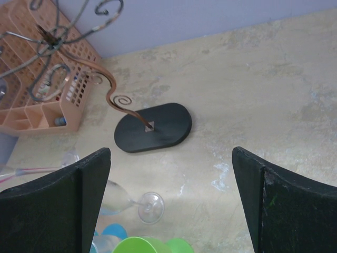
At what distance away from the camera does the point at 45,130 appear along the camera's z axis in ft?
2.263

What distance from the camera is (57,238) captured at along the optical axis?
82mm

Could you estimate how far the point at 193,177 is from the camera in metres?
0.463

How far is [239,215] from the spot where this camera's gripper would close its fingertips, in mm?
318

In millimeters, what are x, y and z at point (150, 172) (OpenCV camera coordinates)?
(-55, 105, 508)

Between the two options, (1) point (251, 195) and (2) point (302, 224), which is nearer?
(2) point (302, 224)

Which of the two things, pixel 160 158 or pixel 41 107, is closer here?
pixel 160 158

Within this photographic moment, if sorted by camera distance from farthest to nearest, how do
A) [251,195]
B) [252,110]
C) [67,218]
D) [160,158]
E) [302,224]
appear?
[160,158]
[252,110]
[251,195]
[67,218]
[302,224]

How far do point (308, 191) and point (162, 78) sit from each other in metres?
0.593

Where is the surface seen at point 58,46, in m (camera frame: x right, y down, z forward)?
(-0.156, -0.115, 0.282)

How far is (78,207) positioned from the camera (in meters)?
0.100

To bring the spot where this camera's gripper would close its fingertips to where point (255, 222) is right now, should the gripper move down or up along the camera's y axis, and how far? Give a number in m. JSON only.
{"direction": "down", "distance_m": 0.034}

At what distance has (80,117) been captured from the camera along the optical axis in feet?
2.255

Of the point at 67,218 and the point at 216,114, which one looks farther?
the point at 216,114

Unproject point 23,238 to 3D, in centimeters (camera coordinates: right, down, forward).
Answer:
(-4.8, 3.5, 6.6)

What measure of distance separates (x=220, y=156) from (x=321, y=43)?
1.195 feet

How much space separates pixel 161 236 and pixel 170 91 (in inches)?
14.73

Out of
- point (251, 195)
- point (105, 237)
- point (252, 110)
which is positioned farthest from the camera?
point (252, 110)

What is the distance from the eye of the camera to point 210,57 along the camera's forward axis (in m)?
0.598

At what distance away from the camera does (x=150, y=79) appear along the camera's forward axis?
2.126 feet

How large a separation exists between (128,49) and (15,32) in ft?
1.190

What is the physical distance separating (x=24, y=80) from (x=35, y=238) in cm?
88.2

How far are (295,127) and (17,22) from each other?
2.594 feet

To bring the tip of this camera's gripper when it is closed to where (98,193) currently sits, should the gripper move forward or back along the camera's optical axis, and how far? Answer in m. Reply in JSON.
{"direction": "back", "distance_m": 0.024}

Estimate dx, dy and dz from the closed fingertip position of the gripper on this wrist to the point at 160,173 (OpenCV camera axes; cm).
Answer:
(-2.6, 9.0, 34.5)

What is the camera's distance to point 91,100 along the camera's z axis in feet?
2.319

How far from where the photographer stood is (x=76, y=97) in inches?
26.57
